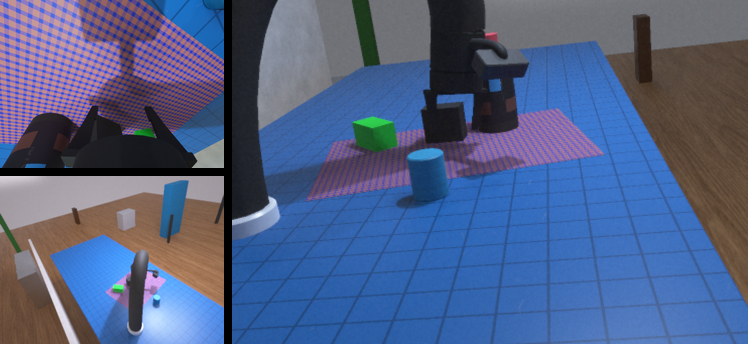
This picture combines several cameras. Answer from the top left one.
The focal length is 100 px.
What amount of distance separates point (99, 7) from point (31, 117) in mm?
178

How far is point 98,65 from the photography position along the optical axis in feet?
0.403

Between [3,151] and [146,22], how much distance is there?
0.323 m

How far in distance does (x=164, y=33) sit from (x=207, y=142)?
405mm

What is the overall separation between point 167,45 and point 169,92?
83 millimetres

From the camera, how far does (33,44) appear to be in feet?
0.326

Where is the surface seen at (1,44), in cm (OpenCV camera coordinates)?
(-11.1, -4.0, 9.5)

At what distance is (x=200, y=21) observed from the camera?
4.50 inches

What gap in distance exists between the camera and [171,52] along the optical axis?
0.129 m

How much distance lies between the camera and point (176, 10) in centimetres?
10.4

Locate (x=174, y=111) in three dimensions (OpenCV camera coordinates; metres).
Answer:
(0.127, 0.056, 0.202)

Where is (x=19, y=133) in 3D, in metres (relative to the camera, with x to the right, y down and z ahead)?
(-0.159, 0.084, 0.165)

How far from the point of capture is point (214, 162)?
38.6 centimetres

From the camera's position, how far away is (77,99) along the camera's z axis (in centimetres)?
14.6

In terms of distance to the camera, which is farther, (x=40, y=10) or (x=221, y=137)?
(x=221, y=137)

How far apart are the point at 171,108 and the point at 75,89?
0.598ft

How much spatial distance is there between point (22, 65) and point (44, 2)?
0.230 feet

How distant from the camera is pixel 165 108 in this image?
7.54 inches

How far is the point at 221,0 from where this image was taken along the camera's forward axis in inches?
3.54
